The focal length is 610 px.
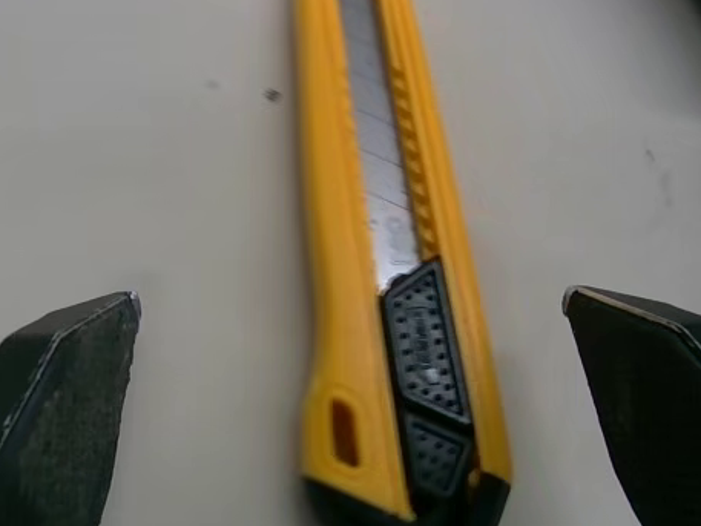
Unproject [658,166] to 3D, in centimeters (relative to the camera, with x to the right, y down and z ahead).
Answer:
(7.3, -2.3, 14.3)

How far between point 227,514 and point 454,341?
4.8 cm

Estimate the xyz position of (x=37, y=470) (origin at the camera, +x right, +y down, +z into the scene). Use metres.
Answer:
(-0.034, 0.022, 0.062)

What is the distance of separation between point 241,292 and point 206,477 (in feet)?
0.111

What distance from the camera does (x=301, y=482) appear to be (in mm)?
98

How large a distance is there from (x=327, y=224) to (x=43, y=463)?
64 millimetres

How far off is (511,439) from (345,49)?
8.8 centimetres

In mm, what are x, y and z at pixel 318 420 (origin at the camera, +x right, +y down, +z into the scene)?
(-5, 26, 97)

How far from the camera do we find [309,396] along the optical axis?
101 mm

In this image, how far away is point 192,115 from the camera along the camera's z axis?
129mm

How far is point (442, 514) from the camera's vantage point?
0.093 meters

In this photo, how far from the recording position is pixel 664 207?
13.7 centimetres

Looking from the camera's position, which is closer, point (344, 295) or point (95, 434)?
point (95, 434)

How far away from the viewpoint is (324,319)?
0.105 metres

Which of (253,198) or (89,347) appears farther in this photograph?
(253,198)

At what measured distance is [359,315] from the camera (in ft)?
0.342

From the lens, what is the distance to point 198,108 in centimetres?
13.0

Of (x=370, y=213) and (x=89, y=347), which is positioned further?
(x=370, y=213)

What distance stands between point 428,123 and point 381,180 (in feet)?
0.055

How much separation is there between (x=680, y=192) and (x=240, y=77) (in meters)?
0.105

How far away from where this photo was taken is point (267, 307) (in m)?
0.111
